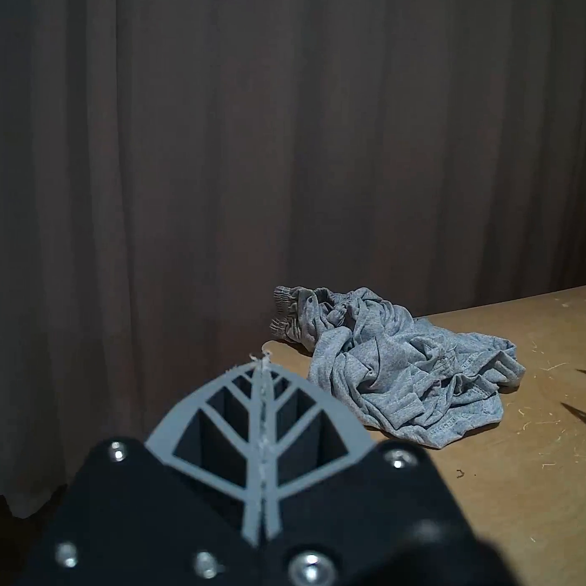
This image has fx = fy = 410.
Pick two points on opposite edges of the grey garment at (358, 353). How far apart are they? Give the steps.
Physical size ≈ 23.1 cm
Edge pixels: (271, 322), (502, 406)
Size in pixels = √((502 − 271)² + (406 − 322)²) = 246 px
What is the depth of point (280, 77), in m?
0.892
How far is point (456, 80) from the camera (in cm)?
106.7
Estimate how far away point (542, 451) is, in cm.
28.0
